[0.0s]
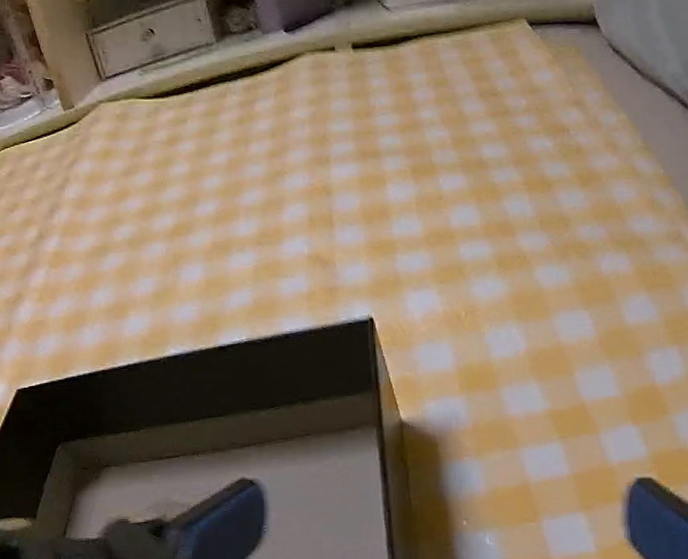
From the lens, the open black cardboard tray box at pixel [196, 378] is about 26.0 cm away.
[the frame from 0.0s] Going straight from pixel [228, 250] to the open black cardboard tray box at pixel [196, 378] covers 17.4 cm.
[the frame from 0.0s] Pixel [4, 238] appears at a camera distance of 52.2 cm.
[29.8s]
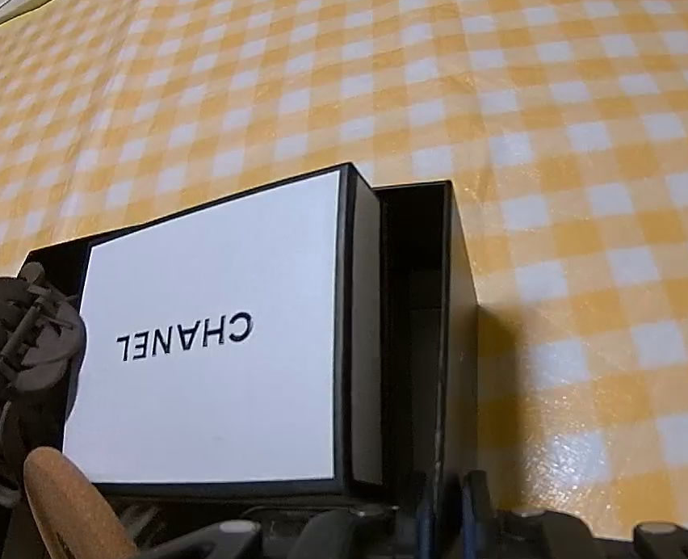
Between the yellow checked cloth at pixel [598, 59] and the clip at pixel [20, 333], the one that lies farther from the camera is the yellow checked cloth.
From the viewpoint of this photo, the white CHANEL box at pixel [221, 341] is 16.4 cm away.
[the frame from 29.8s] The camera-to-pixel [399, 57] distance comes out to 33.8 cm.
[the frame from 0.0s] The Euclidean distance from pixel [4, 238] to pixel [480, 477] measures 49.9 cm.
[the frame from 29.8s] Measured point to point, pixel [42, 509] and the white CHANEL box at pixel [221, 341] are 7.0 cm apart.
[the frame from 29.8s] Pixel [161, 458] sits 15.8 cm from the camera.
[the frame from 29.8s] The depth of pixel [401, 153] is 29.1 cm.
